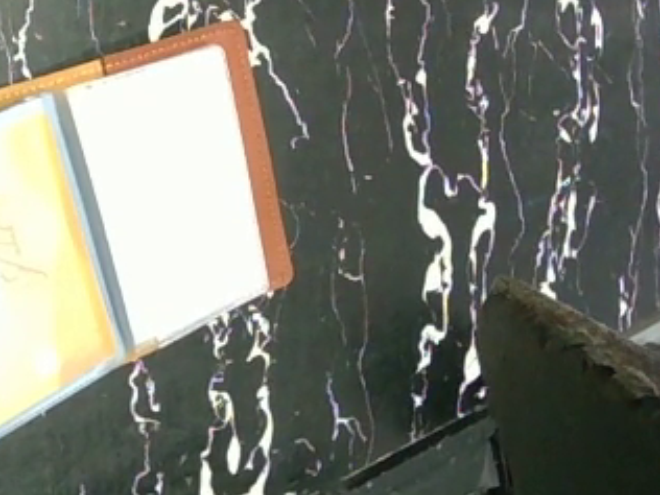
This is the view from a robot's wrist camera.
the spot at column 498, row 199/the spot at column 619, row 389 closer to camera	The spot at column 619, row 389.
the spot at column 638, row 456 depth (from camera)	3.9 inches.
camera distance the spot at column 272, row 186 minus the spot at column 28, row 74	2.4 inches.
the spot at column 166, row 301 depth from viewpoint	12.3 inches.
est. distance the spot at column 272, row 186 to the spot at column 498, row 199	7.3 inches.
